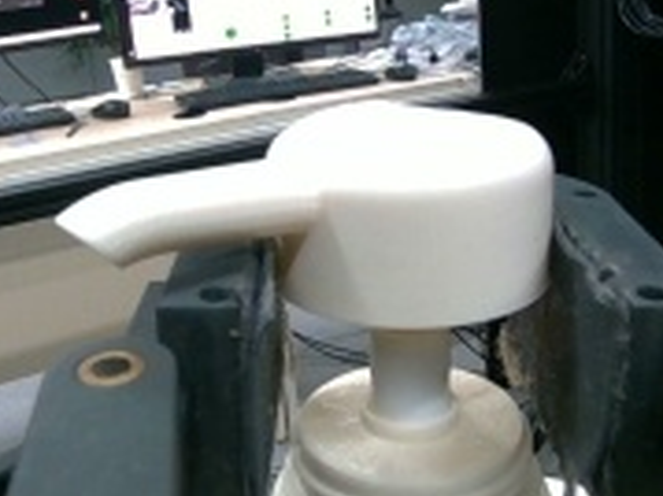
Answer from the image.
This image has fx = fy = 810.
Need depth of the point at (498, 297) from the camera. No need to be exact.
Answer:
0.08 m
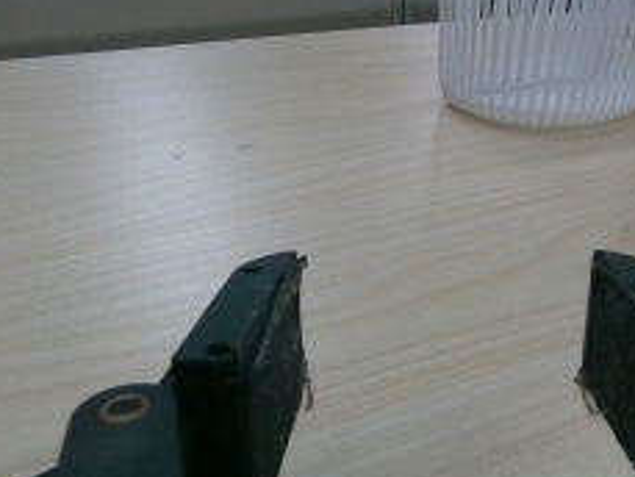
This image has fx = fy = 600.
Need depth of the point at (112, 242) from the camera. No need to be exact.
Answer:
0.24 m
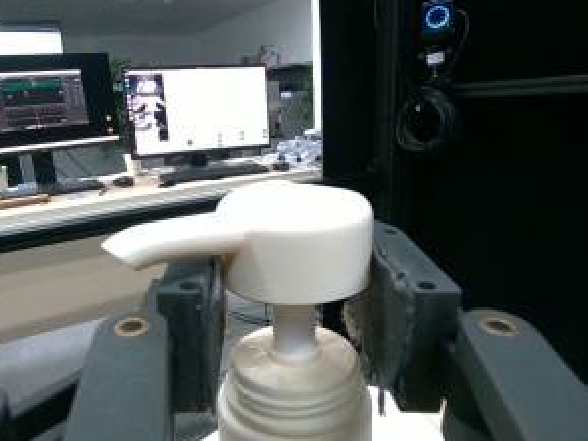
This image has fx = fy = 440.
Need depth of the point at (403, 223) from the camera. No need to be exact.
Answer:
1.44 m
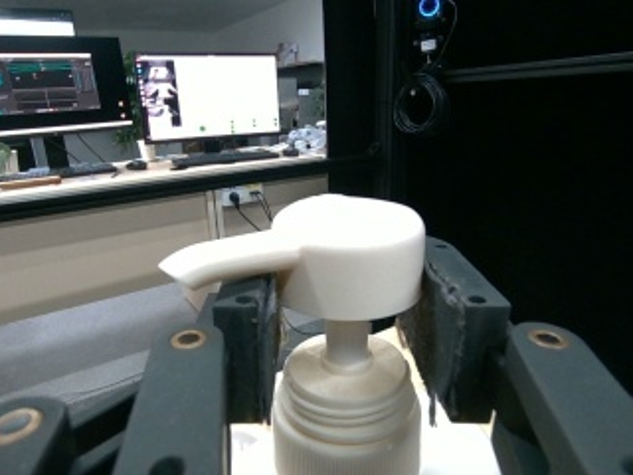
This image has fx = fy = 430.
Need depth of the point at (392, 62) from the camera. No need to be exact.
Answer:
1.31 m
